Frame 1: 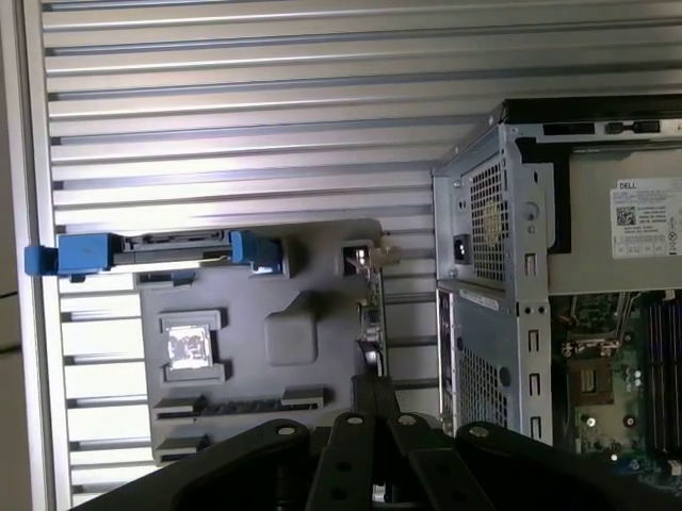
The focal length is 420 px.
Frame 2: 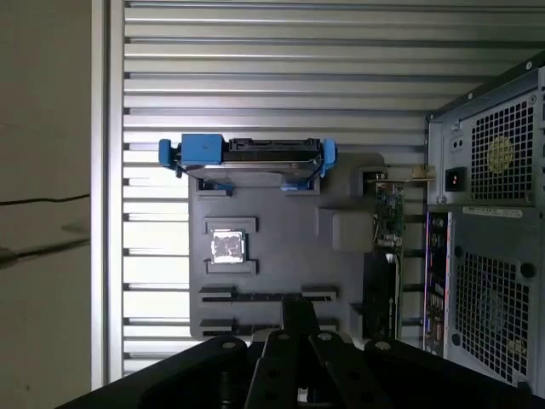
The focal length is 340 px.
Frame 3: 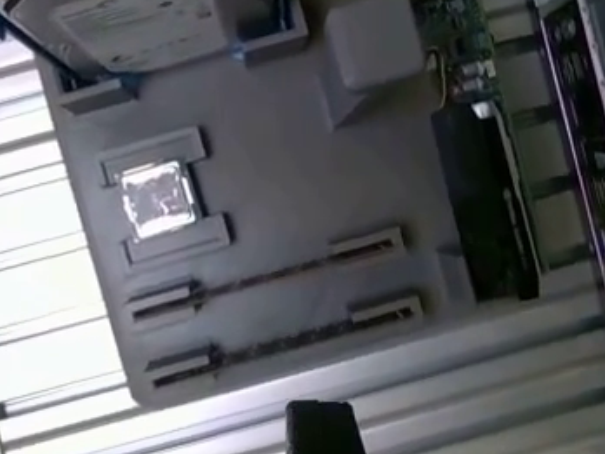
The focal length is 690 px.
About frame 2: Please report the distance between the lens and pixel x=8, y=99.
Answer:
approximately 118cm
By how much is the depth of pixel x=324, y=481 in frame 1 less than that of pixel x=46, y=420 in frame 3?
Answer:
29cm
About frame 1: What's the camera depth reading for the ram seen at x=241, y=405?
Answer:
approximately 37cm
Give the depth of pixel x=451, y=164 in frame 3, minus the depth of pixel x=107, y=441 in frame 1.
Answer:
-5cm
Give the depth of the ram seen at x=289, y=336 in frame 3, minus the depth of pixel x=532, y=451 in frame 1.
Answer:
27cm
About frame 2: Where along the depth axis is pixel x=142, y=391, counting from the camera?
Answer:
approximately 8cm
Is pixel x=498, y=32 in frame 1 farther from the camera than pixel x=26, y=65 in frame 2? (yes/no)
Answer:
no
